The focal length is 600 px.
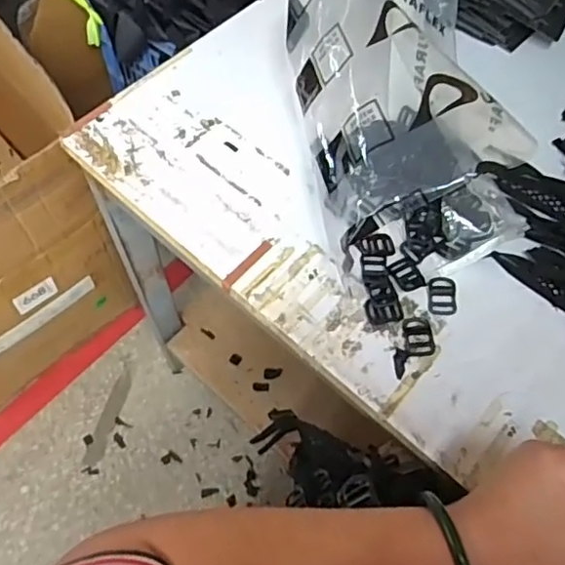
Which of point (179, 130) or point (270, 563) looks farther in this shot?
point (179, 130)

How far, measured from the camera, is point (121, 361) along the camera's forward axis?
4.290ft

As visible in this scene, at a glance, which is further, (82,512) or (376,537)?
(82,512)

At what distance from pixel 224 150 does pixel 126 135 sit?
0.113 m

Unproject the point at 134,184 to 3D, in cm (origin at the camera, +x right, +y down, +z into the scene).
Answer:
(-15.8, -10.7, 63.5)

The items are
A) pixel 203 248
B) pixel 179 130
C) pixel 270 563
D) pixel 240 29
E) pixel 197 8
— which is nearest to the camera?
pixel 270 563

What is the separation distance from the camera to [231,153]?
2.149 ft

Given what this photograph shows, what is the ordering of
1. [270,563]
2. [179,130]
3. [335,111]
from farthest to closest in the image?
[179,130] → [335,111] → [270,563]

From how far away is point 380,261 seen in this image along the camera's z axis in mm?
599

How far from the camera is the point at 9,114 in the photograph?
1.446 meters

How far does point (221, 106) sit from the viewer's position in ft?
2.245

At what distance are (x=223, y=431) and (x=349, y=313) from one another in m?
0.752

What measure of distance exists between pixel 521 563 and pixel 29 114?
4.785 ft

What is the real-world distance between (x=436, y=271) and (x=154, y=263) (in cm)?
47.9

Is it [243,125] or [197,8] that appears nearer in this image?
[243,125]

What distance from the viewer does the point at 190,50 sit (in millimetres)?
719

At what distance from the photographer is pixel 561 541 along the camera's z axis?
0.355 metres

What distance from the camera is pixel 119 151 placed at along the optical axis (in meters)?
0.650

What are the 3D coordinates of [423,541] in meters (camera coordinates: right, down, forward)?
(0.083, 0.147, 0.370)

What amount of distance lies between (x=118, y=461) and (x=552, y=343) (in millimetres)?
920

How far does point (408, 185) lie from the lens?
616 mm

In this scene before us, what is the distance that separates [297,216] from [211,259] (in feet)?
0.332

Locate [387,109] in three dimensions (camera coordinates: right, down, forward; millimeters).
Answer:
(123, -202, 668)
